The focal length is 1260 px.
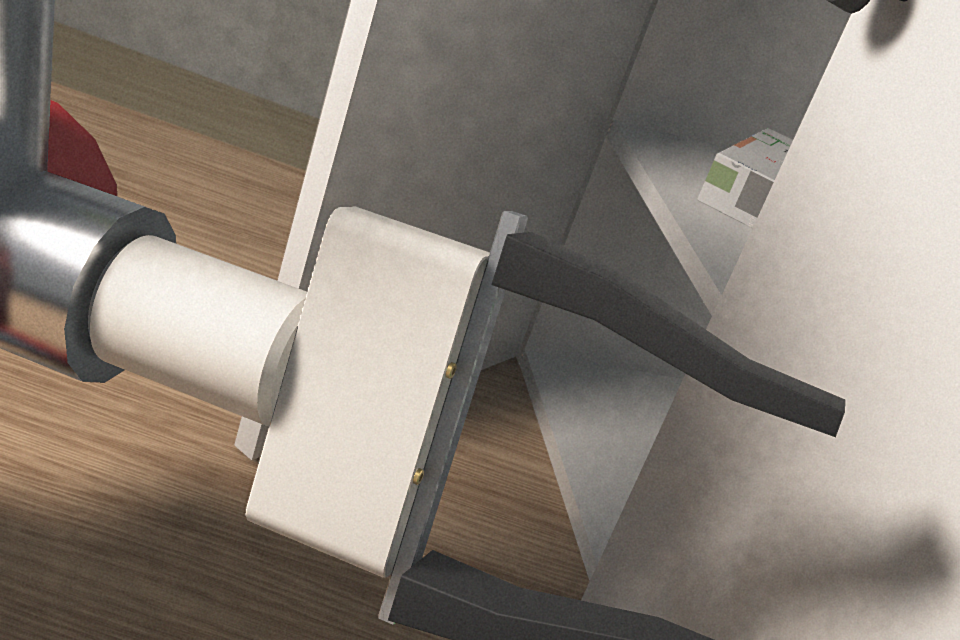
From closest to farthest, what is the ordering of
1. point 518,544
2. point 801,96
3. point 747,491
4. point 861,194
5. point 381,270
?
1. point 381,270
2. point 861,194
3. point 747,491
4. point 518,544
5. point 801,96

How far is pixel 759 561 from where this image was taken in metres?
0.474

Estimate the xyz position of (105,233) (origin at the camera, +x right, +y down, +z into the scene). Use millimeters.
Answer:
(-115, -27, 387)

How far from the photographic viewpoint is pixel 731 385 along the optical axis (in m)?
0.344

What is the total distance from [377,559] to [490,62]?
32.0 centimetres

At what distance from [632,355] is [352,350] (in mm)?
485

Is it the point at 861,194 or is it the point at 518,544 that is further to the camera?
the point at 518,544

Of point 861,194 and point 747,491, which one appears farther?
point 747,491

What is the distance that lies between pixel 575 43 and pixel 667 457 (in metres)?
0.242

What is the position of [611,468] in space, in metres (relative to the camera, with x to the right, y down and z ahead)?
(0.077, 0.087, 0.735)

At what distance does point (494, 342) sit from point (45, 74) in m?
0.440

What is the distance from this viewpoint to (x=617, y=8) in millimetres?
691

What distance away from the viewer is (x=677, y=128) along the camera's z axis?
755mm

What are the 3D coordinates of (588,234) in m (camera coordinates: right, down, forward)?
(0.068, -0.053, 0.785)

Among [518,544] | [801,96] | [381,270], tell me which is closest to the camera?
[381,270]

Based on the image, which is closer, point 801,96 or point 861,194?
point 861,194

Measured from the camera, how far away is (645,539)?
57.0cm

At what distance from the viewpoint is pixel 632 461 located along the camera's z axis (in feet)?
2.454

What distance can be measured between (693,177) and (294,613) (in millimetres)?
322

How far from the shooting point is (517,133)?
0.681 meters

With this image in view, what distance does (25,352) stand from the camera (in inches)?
15.83

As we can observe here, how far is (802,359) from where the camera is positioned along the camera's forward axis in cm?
47.1

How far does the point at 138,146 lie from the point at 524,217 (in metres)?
0.630
